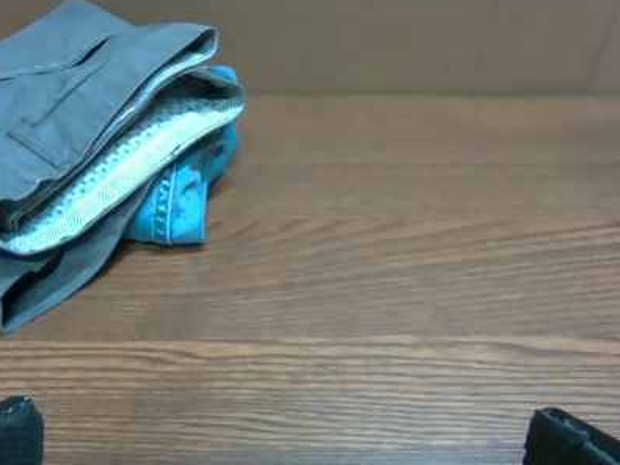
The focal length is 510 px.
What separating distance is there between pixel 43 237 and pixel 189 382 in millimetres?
127

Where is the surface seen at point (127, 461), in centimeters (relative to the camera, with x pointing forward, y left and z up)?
(24.6, 9.1, -11.4)

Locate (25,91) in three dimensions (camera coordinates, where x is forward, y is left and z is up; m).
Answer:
(0.348, 0.199, 0.098)

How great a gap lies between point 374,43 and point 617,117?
0.288 meters

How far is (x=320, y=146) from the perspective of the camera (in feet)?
1.674

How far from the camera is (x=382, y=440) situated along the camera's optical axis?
263 mm

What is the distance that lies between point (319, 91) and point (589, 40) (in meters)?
0.316

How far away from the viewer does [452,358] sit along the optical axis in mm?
307

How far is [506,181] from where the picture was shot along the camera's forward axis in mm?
470

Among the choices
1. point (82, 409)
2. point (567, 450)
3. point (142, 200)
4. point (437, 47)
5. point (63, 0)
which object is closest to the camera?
point (567, 450)

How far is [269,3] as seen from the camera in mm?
550

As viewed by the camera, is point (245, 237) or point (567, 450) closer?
point (567, 450)

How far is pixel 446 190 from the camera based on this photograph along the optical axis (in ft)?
1.490

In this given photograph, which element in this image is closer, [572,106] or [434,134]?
[434,134]

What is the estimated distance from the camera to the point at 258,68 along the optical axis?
0.593m

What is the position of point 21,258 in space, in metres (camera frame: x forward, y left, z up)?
(0.302, 0.177, -0.016)

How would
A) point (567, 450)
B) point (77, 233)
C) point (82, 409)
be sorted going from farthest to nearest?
1. point (77, 233)
2. point (82, 409)
3. point (567, 450)

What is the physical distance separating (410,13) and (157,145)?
0.352m

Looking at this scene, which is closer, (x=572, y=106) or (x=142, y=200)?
(x=142, y=200)

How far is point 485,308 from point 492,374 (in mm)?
54

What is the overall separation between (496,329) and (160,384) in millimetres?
209

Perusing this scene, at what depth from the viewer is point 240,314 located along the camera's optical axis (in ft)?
1.074

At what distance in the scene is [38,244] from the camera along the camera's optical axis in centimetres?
30.2
